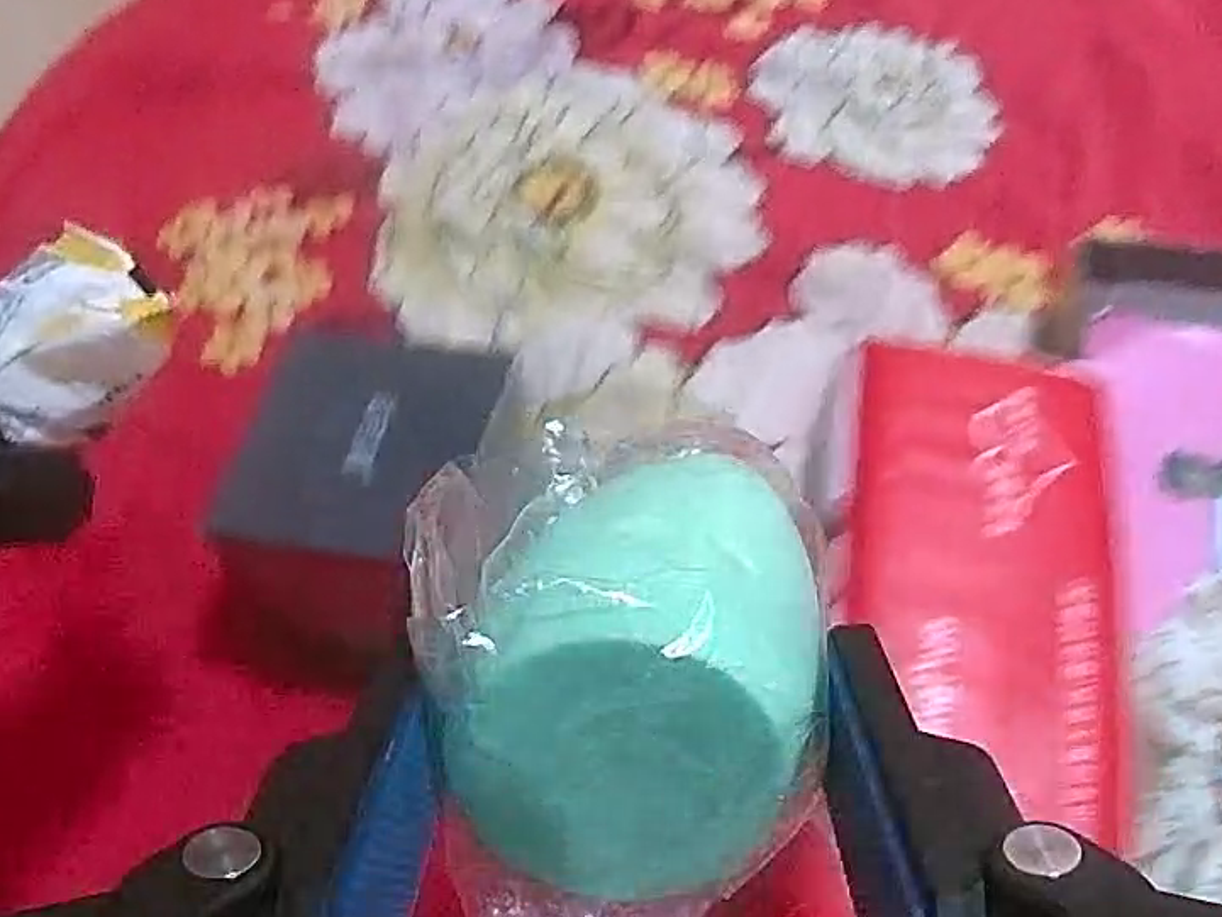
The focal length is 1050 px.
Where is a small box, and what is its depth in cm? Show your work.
Location: (358, 424)
Endpoints: (280, 627), (404, 344)
Apparent size = √((404 - 280)² + (627 - 344)²) = 309 px
Actual size ≈ 9.0 cm
Depth = focal length · actual size / apparent size = 1050 · 9.0 / 309 = 30.6 cm
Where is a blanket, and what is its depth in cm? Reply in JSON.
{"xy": [687, 88], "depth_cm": 45.1}
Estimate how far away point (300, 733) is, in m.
0.288
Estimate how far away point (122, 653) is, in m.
0.303
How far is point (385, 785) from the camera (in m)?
0.087
